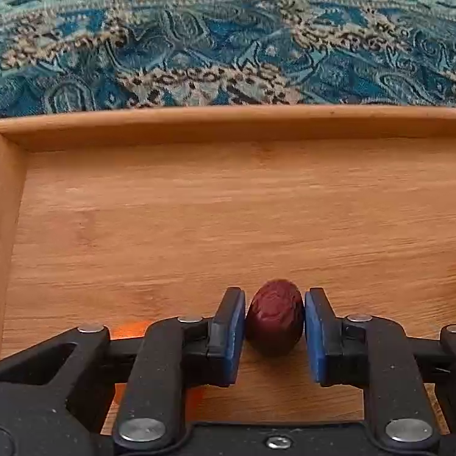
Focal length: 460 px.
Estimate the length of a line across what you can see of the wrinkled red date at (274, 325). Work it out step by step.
True size ≈ 2.8 cm
Opposite edges: (269, 356), (282, 279)
Size in pixels = √((282 - 269)² + (356 - 279)²) = 78 px
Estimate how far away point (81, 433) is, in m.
0.06
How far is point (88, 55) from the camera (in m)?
0.29
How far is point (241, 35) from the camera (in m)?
0.34
